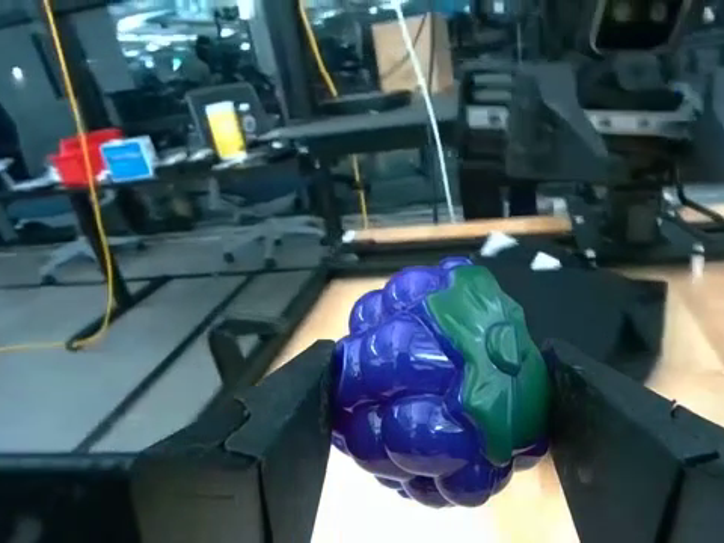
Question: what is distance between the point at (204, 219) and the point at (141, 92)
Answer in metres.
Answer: Roughly 1.01m.

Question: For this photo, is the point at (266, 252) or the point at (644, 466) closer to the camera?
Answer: The point at (644, 466).

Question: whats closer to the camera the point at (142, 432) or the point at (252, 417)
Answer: The point at (252, 417).

